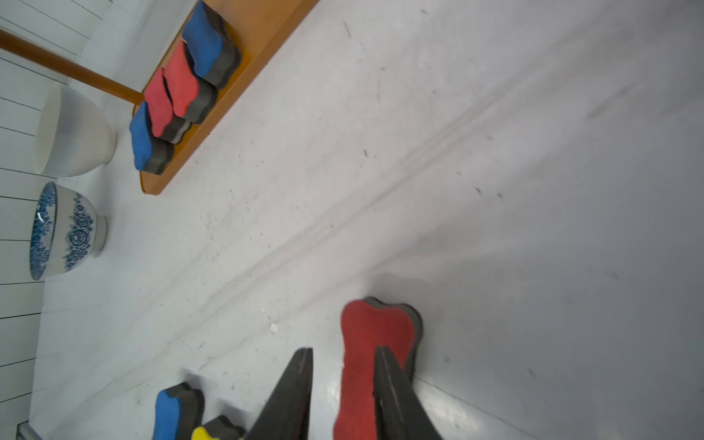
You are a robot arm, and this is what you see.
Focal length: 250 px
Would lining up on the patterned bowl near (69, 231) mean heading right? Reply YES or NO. NO
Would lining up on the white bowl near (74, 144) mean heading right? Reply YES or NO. NO
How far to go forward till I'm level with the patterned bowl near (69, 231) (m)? 0.199
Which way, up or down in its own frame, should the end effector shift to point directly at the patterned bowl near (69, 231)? down
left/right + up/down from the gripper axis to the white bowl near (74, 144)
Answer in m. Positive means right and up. (-0.354, 0.028)
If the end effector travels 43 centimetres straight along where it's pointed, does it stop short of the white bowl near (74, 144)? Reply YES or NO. NO
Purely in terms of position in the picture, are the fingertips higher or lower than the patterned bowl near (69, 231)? lower
